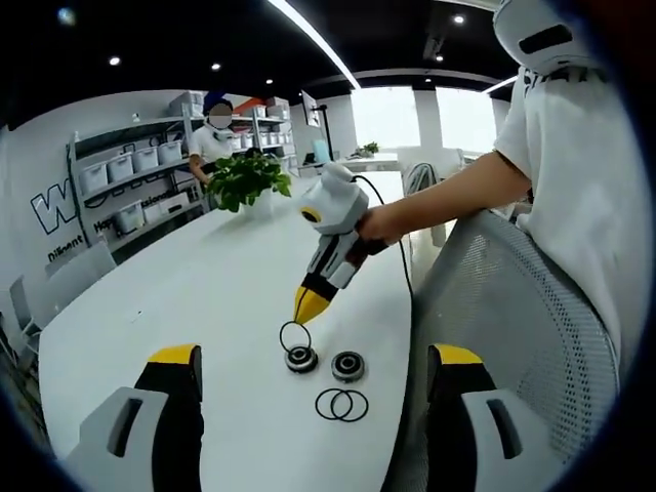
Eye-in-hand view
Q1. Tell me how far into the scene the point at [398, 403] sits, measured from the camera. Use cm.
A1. 19.4 cm.

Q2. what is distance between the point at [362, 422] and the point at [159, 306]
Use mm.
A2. 511 mm.

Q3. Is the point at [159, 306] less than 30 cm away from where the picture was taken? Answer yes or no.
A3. No.

